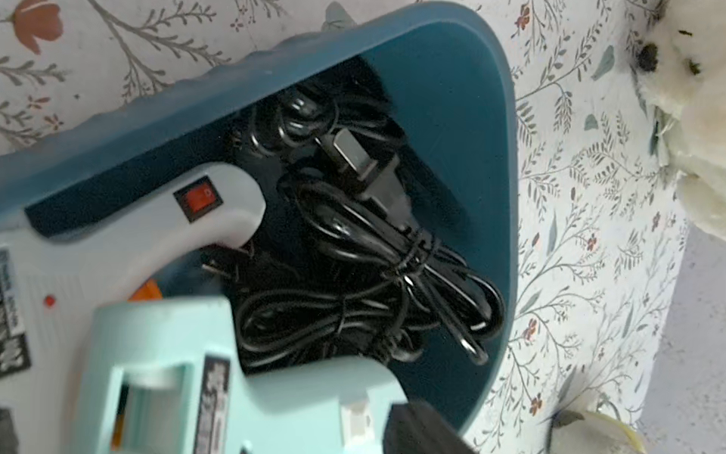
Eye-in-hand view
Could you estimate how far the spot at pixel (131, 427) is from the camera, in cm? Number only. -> 10.8
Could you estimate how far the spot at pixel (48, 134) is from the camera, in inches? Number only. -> 5.3
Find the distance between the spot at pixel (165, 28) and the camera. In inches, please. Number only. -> 6.0
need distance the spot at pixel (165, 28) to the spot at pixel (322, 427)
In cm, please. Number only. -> 12.0
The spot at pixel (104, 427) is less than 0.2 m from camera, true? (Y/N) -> Y.
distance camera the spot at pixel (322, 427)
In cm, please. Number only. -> 13.4
